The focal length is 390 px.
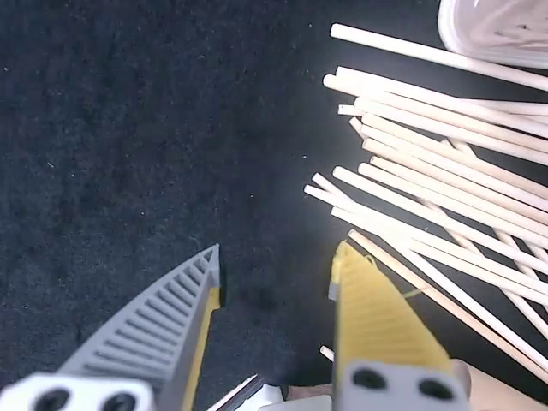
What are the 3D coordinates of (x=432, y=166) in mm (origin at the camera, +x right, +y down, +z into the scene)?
(83, -17, 193)

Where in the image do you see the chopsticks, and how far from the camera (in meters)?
[428, 163], 0.193 meters

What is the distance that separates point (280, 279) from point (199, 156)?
79mm

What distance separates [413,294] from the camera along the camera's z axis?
21.2 centimetres

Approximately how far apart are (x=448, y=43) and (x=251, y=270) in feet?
0.48

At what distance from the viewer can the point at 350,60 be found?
7.35 inches

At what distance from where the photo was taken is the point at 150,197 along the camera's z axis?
20.3 centimetres

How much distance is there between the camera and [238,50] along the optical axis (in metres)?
0.19

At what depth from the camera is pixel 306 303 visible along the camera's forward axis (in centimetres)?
21.6

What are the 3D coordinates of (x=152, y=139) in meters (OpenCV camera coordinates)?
(-0.056, -0.030, 0.196)

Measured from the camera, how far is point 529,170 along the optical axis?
19.6 centimetres

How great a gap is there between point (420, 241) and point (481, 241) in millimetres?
31

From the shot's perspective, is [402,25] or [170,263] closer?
[402,25]

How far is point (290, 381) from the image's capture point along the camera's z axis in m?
0.23

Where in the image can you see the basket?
[505,26]

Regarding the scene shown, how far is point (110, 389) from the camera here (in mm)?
71

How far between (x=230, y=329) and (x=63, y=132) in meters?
0.14
